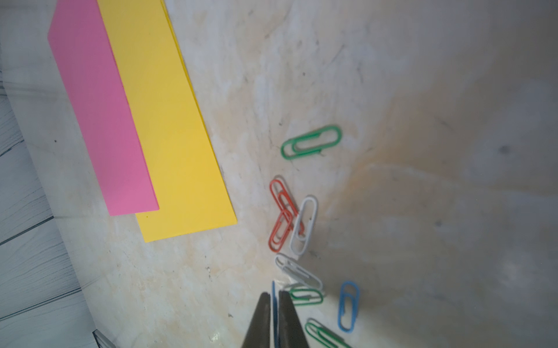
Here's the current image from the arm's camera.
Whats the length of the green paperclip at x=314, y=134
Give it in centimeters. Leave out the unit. 2.8
